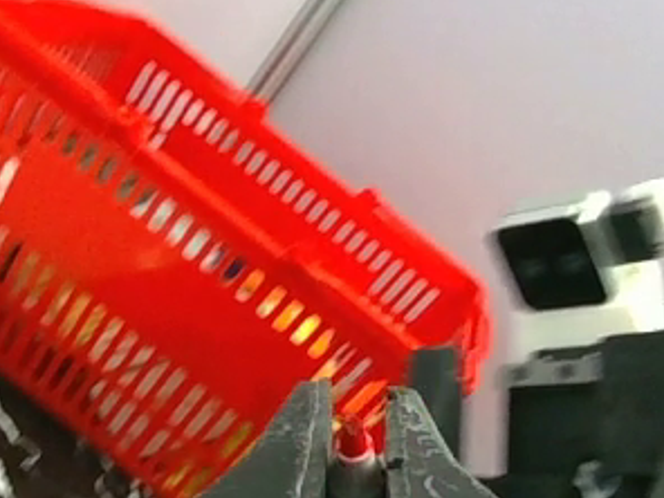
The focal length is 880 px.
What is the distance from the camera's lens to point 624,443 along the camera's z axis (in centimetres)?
29.4

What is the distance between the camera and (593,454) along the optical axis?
1.018 ft

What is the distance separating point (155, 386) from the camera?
65.1 centimetres

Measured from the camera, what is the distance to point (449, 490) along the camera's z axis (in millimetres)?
97

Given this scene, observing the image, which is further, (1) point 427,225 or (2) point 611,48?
(1) point 427,225

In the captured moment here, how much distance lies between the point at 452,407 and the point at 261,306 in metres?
0.294

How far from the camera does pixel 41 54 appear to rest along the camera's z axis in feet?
1.931

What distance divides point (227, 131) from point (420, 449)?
2.629ft

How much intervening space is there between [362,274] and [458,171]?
0.160m

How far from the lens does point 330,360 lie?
604 millimetres

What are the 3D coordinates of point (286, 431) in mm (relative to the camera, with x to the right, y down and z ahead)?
(-6, 25, 120)

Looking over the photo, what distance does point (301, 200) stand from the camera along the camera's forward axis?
0.891 meters

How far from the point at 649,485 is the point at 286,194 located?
63.9cm

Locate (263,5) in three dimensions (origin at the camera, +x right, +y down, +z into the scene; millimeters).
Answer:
(-75, -269, 990)

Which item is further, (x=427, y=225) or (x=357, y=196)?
(x=427, y=225)

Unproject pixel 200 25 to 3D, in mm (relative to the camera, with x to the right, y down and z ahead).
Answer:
(-139, -237, 951)

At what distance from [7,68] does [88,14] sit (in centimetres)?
19.4

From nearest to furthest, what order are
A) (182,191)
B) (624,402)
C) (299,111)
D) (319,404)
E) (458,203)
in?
(319,404), (624,402), (182,191), (458,203), (299,111)

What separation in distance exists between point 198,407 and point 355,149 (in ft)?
1.444

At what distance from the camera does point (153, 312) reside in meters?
0.630

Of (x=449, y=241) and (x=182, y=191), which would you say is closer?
(x=182, y=191)

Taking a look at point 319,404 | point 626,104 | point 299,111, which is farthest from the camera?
point 299,111

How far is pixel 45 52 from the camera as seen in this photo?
0.593 m
